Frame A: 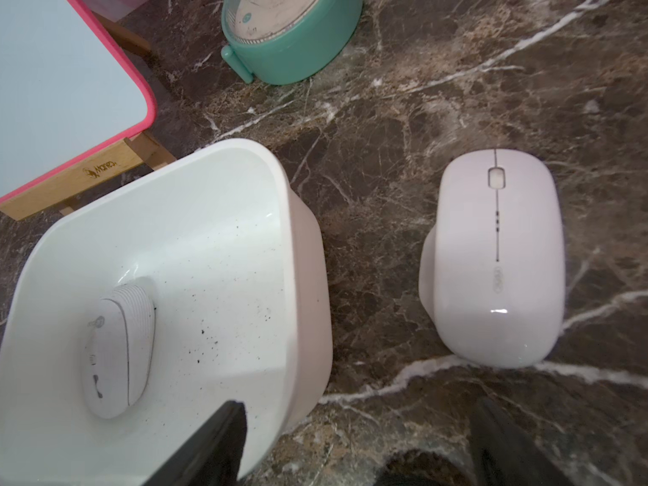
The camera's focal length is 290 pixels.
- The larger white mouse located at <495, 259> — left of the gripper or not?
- No
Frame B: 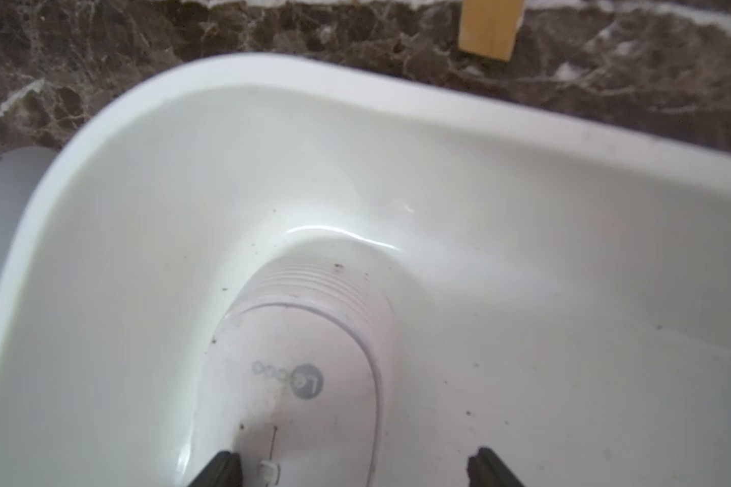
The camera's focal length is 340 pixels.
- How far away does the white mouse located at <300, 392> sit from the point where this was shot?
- 9.3 centimetres
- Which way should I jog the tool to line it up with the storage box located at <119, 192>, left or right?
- Left
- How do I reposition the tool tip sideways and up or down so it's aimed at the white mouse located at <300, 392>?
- Left 1.4 centimetres / up 2.0 centimetres
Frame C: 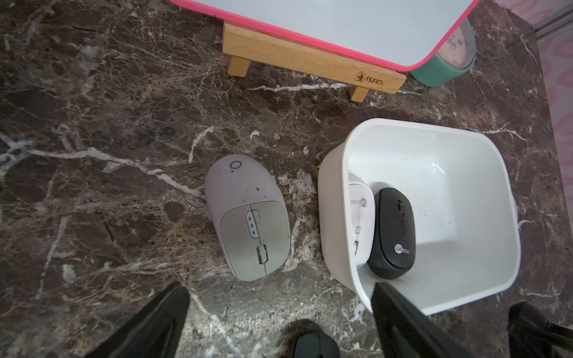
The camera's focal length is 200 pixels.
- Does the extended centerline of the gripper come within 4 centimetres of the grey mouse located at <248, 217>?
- Yes
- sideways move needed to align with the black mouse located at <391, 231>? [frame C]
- Right 12.1 centimetres
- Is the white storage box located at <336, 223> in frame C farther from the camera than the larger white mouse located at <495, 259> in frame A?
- Yes
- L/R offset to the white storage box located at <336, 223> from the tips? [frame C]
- Right 4.8 centimetres
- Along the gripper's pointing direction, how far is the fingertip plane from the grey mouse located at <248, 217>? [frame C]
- 6.8 centimetres
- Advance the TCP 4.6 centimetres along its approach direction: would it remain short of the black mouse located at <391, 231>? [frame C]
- Yes
